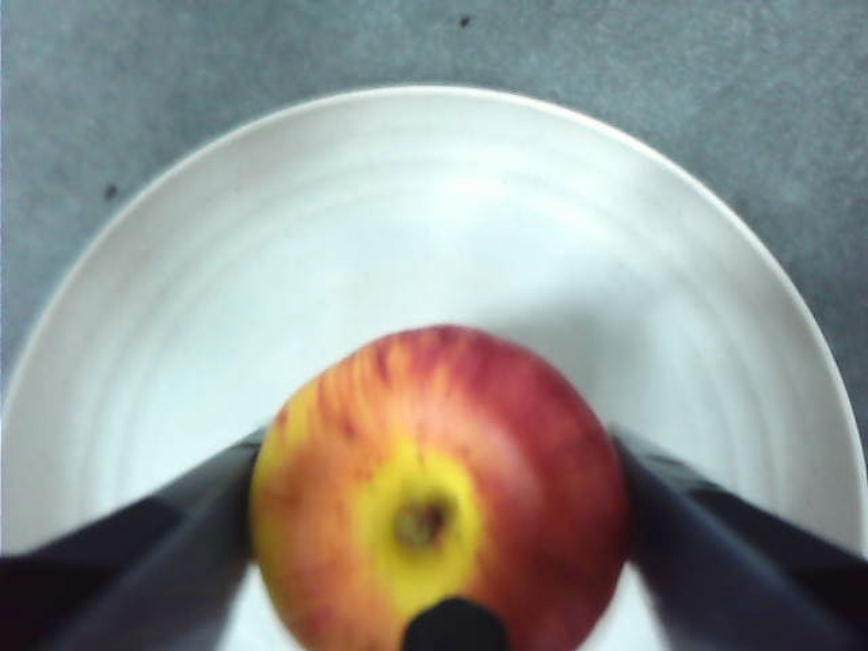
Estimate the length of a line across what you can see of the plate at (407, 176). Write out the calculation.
Physical span ≈ 20.8 cm
Edges: (39, 318), (814, 321)
Span in pixels = √((814 − 39)² + (321 − 318)²) = 775 px
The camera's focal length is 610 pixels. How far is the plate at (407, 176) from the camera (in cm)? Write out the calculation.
Distance = focal length × physical span ÷ span in pixels = 610 × 20.8 ÷ 775 = 16.4 cm
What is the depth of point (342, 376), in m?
0.10
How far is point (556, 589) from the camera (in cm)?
9.2
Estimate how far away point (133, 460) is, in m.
0.17
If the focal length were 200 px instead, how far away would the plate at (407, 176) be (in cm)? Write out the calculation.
Distance = focal length × physical span ÷ span in pixels = 200 × 20.8 ÷ 775 = 5.4 cm
